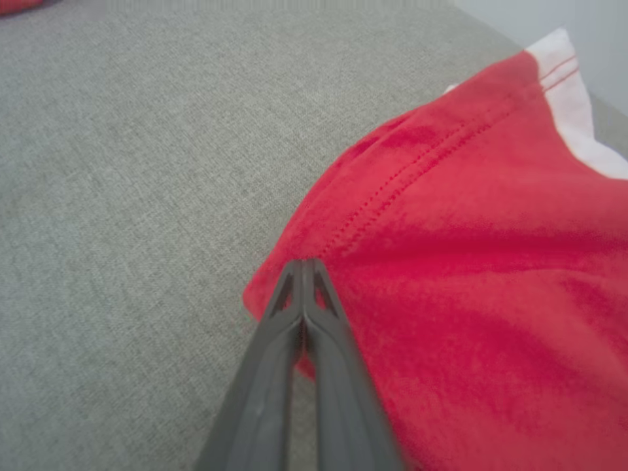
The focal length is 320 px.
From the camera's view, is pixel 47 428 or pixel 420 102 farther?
pixel 420 102

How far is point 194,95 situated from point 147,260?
0.313 ft

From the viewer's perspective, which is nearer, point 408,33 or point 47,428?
point 47,428

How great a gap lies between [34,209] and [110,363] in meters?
0.087

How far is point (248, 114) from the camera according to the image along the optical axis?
0.545ft

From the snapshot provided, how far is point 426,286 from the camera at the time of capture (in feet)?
0.394

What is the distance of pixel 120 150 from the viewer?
0.515 ft

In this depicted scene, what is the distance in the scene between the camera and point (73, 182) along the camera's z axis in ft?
0.492

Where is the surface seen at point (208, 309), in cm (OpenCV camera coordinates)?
(-4.0, 2.8, 11.9)

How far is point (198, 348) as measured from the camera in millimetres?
113

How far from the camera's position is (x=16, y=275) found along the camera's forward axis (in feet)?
0.430

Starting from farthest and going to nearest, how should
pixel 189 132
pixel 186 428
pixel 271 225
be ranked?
pixel 189 132 → pixel 271 225 → pixel 186 428

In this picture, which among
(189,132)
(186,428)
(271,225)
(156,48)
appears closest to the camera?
(186,428)

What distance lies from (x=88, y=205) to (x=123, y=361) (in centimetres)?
7.5

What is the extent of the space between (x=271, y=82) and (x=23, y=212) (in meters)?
0.137

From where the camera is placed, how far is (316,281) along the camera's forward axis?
3.66 inches

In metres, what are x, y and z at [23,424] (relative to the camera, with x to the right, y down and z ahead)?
(-0.105, 0.068, 0.105)

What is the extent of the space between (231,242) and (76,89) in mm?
138

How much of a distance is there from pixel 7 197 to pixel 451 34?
27.1cm

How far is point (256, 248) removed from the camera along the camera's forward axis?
0.130 meters

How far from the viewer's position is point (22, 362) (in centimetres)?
11.5

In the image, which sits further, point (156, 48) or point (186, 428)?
point (156, 48)

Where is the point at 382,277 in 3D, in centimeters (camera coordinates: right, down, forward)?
(2.7, 1.6, 12.5)
